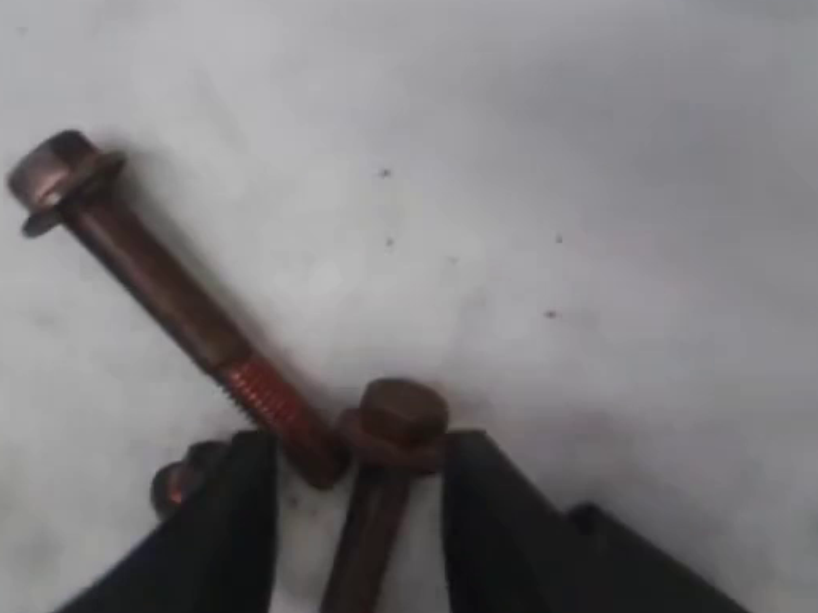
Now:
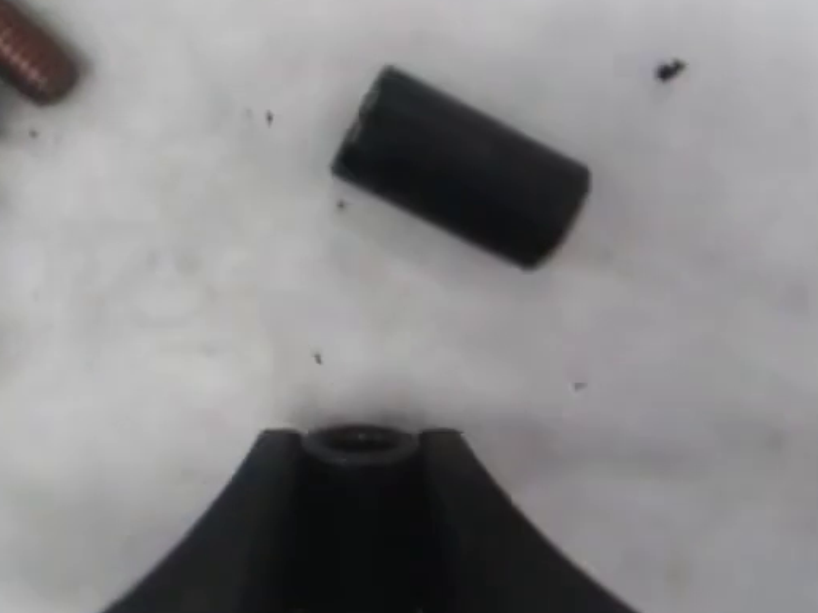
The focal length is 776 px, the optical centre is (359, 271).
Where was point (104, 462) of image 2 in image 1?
out of view
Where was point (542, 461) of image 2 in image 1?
out of view
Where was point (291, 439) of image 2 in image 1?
on the gripper
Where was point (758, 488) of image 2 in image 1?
out of view
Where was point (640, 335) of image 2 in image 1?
out of view
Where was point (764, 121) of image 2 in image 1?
out of view
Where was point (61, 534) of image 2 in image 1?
out of view
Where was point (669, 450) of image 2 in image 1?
out of view
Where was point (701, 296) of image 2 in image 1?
out of view
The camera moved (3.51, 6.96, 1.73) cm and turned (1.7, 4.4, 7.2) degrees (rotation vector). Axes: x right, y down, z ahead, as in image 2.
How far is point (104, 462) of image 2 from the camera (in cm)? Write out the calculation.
In image 1: out of view, so can't triangulate
Depth ≈ 13.3 cm
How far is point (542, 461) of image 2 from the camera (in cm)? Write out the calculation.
In image 1: out of view, so can't triangulate
Depth ≈ 13.5 cm
